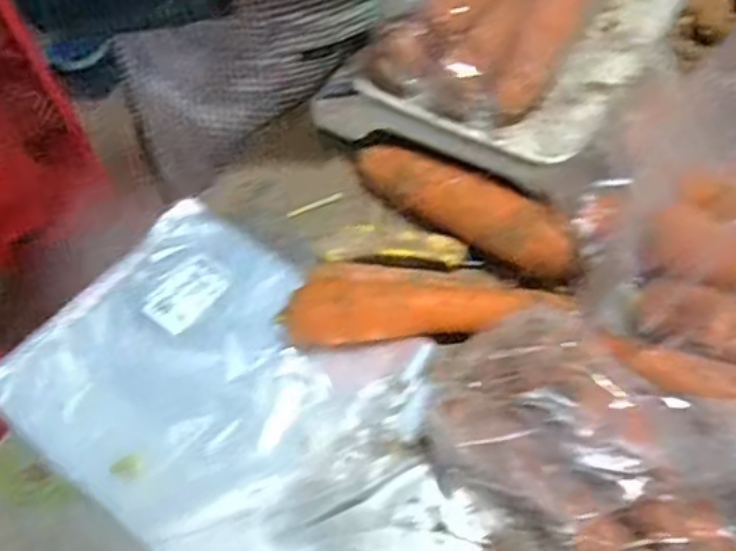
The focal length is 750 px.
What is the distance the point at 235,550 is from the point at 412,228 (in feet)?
1.010

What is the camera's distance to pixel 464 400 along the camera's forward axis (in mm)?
515

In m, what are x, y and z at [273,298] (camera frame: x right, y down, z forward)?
(-0.079, 0.021, 0.649)

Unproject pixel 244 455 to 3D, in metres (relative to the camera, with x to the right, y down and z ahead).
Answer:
(-0.092, 0.137, 0.570)

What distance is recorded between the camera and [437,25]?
60.5 centimetres

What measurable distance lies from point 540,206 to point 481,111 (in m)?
0.094

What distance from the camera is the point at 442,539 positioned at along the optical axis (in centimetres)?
52.0

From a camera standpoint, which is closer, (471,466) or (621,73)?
(471,466)

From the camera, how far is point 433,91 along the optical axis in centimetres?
61.5

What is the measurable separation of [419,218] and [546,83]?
158mm

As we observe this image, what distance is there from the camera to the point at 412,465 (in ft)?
1.799

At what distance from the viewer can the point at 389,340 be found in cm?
59.1

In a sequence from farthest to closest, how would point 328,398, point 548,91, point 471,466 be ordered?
1. point 548,91
2. point 328,398
3. point 471,466

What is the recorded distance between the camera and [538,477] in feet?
1.590

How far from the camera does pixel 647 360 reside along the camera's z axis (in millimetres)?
514

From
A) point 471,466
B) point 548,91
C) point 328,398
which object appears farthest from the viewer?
point 548,91

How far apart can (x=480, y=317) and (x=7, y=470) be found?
0.386 meters

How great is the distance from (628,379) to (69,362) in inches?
17.29

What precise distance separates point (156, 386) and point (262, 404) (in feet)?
0.299

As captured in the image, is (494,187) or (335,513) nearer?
(335,513)

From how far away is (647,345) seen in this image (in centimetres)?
53.1

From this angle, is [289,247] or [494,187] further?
[289,247]

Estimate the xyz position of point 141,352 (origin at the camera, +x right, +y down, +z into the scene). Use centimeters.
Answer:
(-18.5, 6.5, 63.2)
